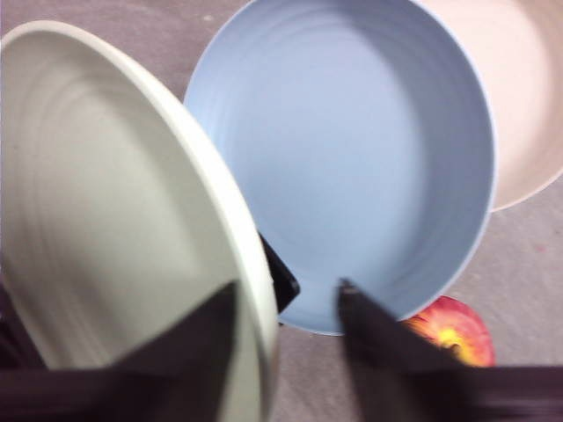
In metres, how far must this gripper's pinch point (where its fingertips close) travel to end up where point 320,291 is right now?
0.127

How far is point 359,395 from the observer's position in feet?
0.356

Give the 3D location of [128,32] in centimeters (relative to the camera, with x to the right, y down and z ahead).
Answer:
(-15.8, -17.8, 39.8)

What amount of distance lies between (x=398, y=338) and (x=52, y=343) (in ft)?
0.631

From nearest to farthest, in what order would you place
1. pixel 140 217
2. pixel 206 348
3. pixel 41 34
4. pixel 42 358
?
pixel 206 348
pixel 41 34
pixel 140 217
pixel 42 358

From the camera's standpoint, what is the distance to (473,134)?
0.611 ft

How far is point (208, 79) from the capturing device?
10.40 inches

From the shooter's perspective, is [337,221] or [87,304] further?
[337,221]

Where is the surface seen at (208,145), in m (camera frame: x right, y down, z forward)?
(-0.023, -0.019, 0.114)

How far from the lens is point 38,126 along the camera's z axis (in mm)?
188

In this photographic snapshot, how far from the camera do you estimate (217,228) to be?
0.134 m

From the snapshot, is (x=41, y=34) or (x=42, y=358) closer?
(x=41, y=34)

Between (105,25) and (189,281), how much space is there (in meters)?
0.345

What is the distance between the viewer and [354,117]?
0.232 m

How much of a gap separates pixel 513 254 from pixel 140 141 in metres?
0.360

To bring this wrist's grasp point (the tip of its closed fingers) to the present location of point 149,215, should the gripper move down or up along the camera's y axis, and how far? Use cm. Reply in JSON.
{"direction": "up", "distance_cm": 2.5}

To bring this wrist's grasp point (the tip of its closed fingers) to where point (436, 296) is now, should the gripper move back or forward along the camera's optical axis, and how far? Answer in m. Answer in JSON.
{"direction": "forward", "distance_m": 0.071}

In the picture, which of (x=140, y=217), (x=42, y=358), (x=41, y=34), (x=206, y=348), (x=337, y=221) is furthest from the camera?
(x=337, y=221)

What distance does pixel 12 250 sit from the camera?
0.213 metres

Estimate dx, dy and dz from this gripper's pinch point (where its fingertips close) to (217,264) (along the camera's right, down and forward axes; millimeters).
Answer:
(-25, -8, 9)

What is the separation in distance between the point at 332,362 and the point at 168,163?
0.663 feet

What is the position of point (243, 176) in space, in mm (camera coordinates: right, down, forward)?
(-31, -25, 276)

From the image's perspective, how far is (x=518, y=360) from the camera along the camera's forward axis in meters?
0.326

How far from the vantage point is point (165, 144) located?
5.59 inches

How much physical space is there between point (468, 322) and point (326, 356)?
0.099 meters

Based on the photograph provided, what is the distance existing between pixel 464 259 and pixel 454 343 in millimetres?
82

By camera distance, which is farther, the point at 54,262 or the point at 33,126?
the point at 54,262
